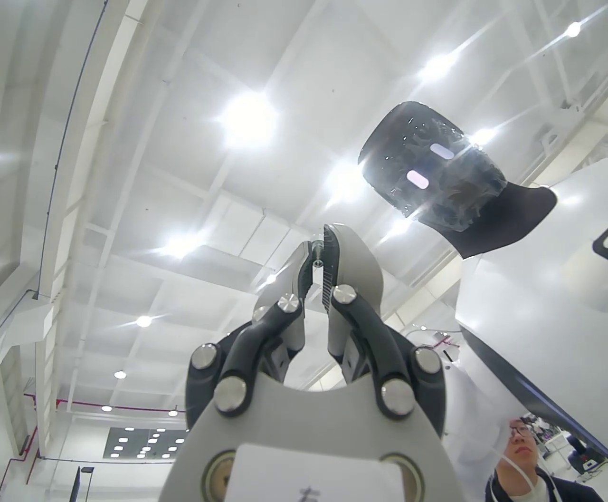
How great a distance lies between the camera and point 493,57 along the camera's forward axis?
7.904 feet

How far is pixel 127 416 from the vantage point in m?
3.909

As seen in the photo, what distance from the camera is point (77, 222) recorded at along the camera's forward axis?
81.81 inches

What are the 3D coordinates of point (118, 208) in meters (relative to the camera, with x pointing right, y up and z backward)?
(-1.980, 0.323, -2.148)

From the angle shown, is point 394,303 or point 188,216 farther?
point 394,303

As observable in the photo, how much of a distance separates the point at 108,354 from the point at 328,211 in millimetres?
4004

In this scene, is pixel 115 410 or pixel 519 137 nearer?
pixel 519 137

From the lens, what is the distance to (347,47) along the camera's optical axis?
2061mm

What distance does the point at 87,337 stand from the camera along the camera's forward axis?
9.561 ft

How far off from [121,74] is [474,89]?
3549 mm

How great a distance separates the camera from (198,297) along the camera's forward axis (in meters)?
3.065

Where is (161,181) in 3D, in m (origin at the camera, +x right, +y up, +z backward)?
(-1.516, 0.589, -2.171)

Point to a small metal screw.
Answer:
(317, 250)

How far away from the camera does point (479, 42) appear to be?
2281 millimetres

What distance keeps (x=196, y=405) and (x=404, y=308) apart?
199.32 inches

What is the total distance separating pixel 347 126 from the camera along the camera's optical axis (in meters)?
2.472

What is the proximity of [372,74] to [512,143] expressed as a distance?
2448 millimetres

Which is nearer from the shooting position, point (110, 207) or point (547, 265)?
point (547, 265)
